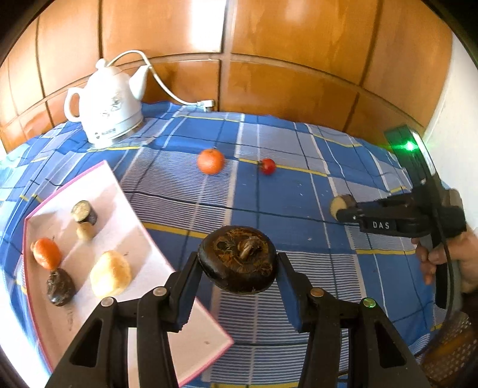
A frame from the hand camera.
The dark round fruit near (238, 256) is approximately 45 mm in width.
The distance from the dark round fruit near (238, 256) to the red tomato near (266, 164) is 206 mm.
Of the pair the white electric kettle and the dark round fruit near (238, 256), the one farther out is the white electric kettle.
